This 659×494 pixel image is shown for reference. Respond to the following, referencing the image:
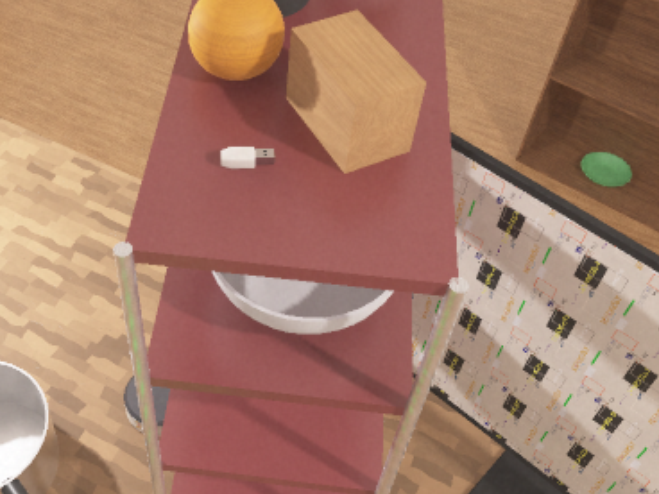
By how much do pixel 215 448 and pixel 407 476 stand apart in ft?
1.255

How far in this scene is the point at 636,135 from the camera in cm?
223.3

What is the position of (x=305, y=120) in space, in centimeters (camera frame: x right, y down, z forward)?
(-1.6, -8.1, 52.8)

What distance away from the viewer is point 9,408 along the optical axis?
98.6 centimetres

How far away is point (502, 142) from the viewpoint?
233.5 centimetres

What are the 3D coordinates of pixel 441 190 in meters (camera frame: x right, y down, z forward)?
(0.066, -0.034, 0.502)

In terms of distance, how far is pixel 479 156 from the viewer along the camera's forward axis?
2.321 feet

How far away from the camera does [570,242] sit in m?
0.695

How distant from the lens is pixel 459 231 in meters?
0.776

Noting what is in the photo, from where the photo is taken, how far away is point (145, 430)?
60.8 cm

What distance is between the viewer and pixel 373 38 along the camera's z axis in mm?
502

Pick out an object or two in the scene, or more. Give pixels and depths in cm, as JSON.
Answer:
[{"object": "plug", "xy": [246, 156], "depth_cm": 49.1}, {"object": "block", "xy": [353, 90], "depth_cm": 46.9}, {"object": "monitor", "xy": [618, 425], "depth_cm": 78.2}]
